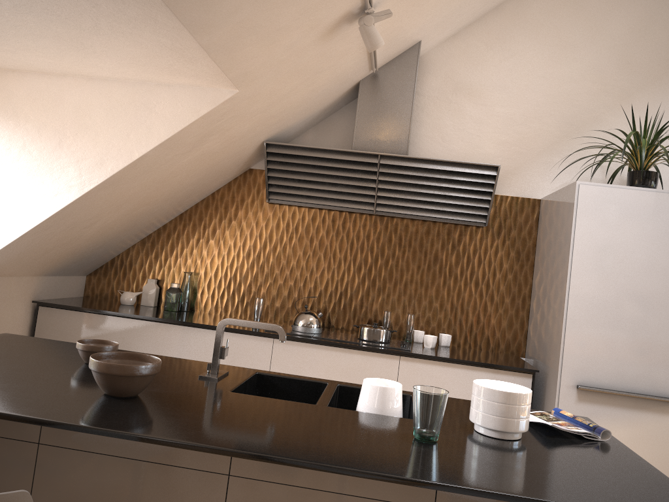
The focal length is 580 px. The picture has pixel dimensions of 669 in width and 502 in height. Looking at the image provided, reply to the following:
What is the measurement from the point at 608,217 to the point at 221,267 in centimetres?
253

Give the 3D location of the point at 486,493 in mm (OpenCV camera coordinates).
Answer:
(342, 600, 1302)

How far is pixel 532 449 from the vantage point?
1688mm

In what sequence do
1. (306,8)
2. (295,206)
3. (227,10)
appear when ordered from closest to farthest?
(227,10) < (306,8) < (295,206)

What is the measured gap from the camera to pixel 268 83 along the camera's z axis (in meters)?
3.05

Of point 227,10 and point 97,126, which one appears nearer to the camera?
point 227,10

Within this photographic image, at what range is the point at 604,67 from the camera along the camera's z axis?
399cm

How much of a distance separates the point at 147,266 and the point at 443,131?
7.66 feet

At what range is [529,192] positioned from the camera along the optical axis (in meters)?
3.98

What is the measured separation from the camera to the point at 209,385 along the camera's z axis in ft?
6.53

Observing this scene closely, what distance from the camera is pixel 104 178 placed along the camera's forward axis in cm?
296

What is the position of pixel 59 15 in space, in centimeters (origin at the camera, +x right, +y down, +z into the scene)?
(-105, -80, 220)

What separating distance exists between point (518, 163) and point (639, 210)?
1.00 metres

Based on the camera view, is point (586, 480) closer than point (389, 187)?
Yes

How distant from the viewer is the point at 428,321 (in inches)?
156

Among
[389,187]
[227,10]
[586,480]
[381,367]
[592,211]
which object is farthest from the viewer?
[389,187]

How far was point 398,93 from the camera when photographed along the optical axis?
3.81 meters

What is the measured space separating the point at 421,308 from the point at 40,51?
273 cm

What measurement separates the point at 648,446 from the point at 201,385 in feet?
8.00

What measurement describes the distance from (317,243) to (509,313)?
1399 mm

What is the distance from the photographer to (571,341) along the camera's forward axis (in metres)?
3.12

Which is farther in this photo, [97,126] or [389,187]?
[389,187]

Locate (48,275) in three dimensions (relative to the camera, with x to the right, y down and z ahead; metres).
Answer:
(-1.86, 0.32, 3.77)
